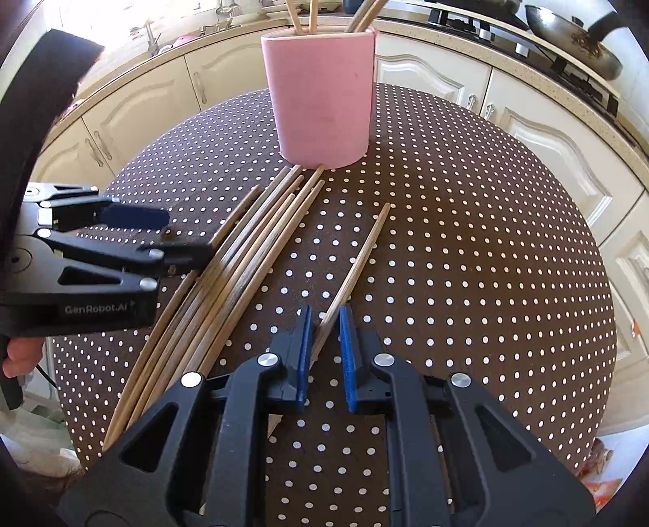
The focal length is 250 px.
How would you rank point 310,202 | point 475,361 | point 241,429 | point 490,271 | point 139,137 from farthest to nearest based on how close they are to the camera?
point 139,137 → point 310,202 → point 490,271 → point 475,361 → point 241,429

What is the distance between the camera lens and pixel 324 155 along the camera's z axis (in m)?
0.190

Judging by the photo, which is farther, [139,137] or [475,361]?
[139,137]

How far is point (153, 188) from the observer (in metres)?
0.209

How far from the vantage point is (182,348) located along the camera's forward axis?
11.8 centimetres

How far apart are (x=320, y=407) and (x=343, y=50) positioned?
20.3cm

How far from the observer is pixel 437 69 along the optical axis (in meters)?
0.439

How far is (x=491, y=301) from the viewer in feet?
0.430

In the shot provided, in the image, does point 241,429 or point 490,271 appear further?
point 490,271

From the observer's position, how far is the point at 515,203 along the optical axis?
17.6 cm

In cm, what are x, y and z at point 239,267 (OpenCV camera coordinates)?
(-5.3, 1.1, 14.7)

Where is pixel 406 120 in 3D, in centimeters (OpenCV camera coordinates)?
(9.3, -14.9, 25.0)

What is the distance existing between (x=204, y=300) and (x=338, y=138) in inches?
5.77

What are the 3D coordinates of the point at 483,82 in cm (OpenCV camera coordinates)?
(34.0, -36.1, 36.6)

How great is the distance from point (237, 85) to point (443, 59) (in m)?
0.758

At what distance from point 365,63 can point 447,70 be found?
48.4cm

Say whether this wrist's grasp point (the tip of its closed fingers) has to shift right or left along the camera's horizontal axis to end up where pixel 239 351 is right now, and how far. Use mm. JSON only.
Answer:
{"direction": "left", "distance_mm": 48}

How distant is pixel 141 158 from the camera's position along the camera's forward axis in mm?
250

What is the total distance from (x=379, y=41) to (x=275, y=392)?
0.773 meters

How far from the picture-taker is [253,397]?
2.38 inches

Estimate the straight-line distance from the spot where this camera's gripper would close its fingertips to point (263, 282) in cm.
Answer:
4.6

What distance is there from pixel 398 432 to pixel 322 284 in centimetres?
10.2

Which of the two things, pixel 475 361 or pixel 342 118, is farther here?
pixel 342 118

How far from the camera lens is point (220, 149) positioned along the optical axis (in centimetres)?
23.4

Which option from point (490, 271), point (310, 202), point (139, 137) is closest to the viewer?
point (490, 271)

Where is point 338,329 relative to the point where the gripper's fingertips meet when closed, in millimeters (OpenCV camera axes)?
(6, 7, 1)

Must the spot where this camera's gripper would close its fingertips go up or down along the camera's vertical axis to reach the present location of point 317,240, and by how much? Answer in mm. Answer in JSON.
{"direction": "up", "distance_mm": 42}
